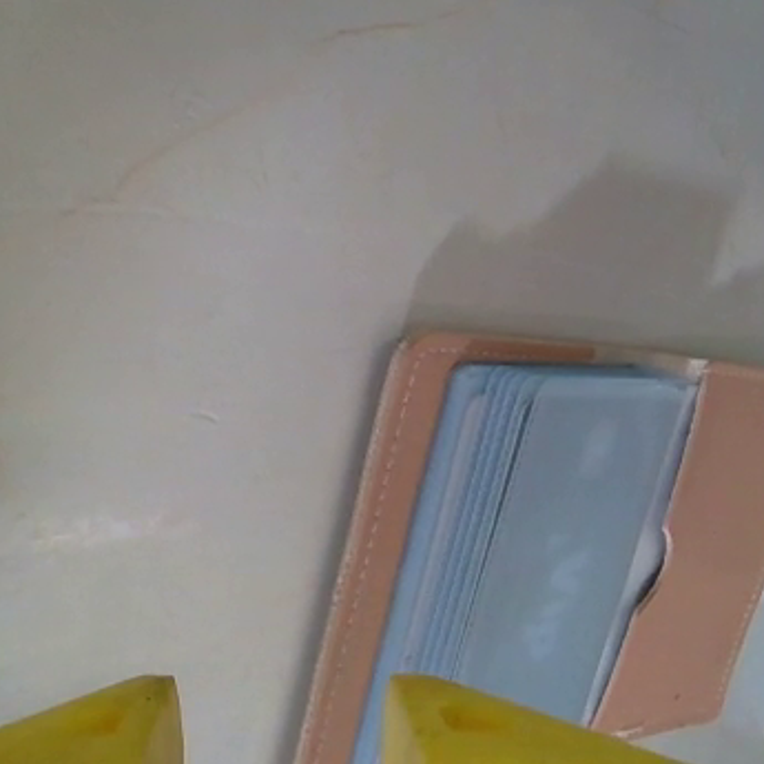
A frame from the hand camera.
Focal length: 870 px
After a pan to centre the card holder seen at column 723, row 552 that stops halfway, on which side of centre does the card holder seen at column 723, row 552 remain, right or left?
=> right
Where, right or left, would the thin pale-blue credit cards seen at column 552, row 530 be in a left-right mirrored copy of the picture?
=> left
